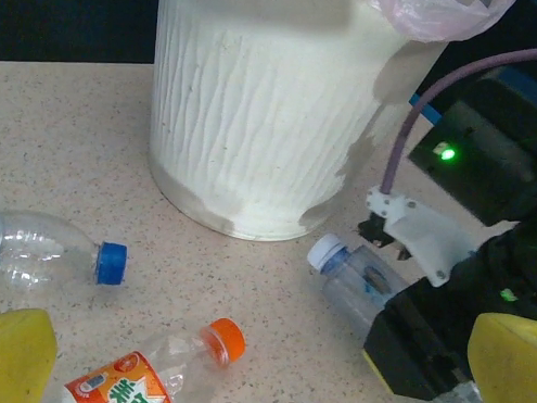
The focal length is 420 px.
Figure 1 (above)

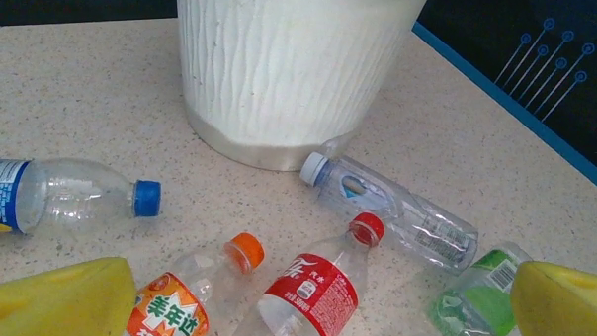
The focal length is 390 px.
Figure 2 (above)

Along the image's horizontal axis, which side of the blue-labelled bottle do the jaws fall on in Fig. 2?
left
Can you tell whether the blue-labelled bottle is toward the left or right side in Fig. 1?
right
